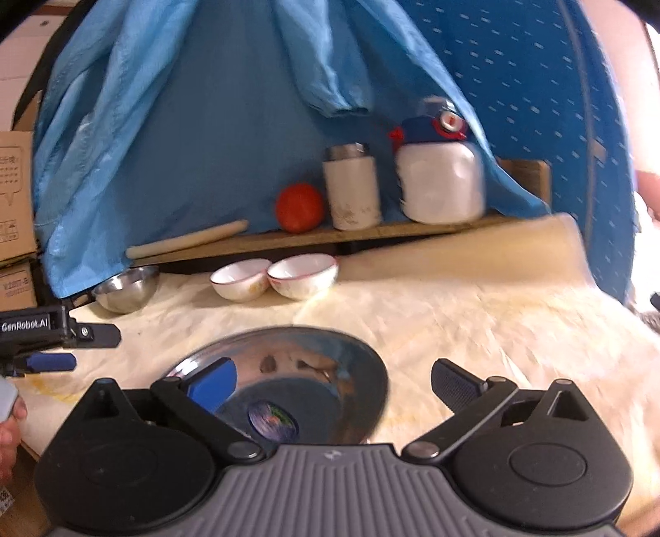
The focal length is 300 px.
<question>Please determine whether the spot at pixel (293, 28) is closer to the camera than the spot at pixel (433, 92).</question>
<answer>yes</answer>
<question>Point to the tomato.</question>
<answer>(299, 207)</answer>
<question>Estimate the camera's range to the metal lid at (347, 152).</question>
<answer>~34.4 centimetres</answer>
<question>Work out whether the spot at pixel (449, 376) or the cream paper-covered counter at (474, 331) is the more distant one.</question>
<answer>the cream paper-covered counter at (474, 331)</answer>
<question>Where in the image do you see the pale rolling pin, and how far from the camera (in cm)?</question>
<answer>(188, 244), 44.8 centimetres</answer>
